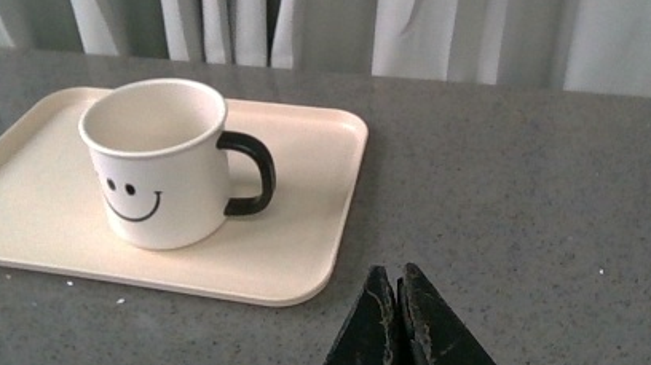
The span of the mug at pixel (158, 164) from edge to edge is 10 centimetres.
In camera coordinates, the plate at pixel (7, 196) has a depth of 49 centimetres.
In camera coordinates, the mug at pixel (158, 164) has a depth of 39 centimetres.
